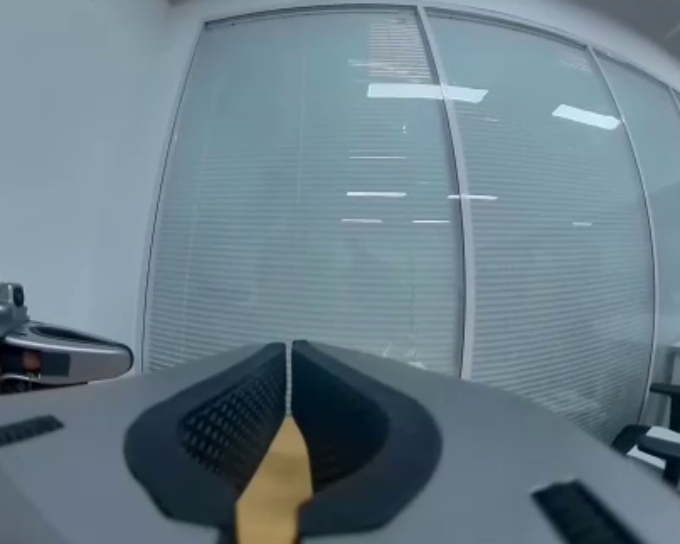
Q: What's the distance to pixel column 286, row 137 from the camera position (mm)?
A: 781 millimetres
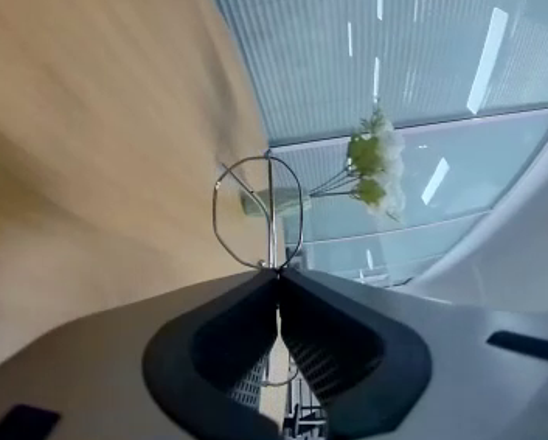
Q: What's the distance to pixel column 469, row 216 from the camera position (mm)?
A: 1612 millimetres
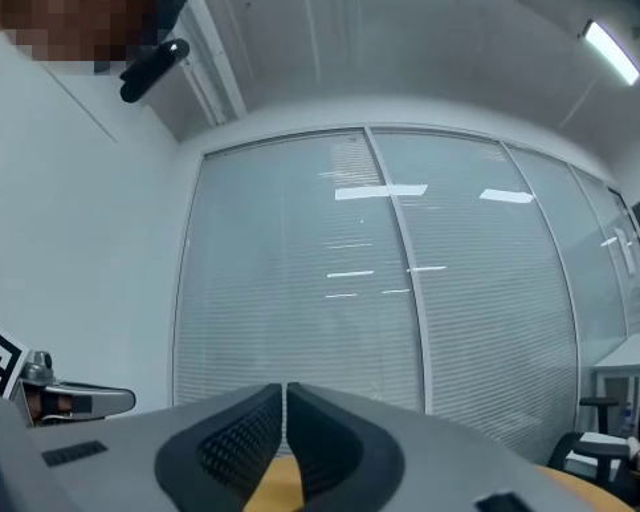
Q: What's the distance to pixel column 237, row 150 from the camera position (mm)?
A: 1175 millimetres
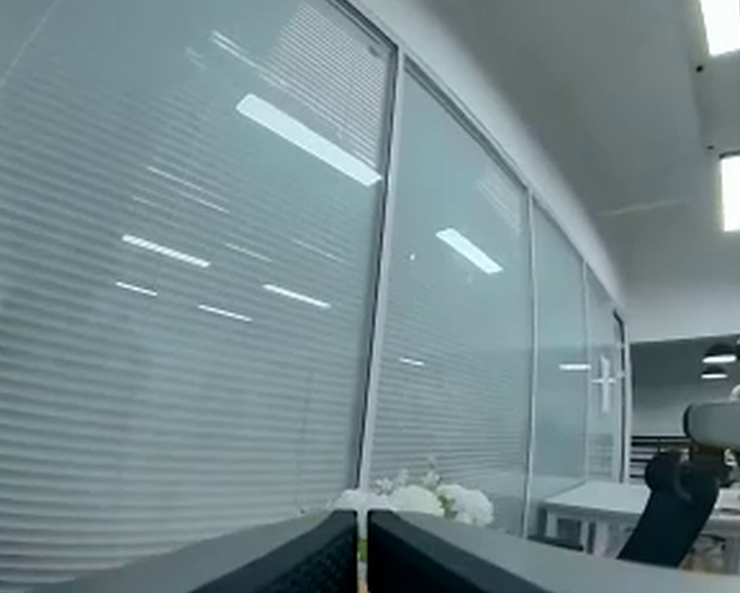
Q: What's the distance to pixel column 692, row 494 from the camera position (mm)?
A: 942 millimetres
